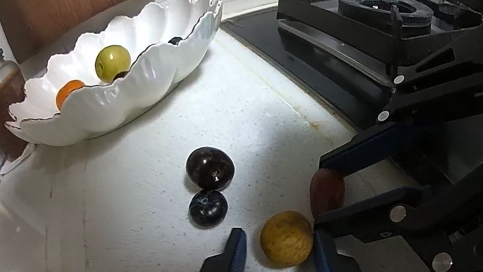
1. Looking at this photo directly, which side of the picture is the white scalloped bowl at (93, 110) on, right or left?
left
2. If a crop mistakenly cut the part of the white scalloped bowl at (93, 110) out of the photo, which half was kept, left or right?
right
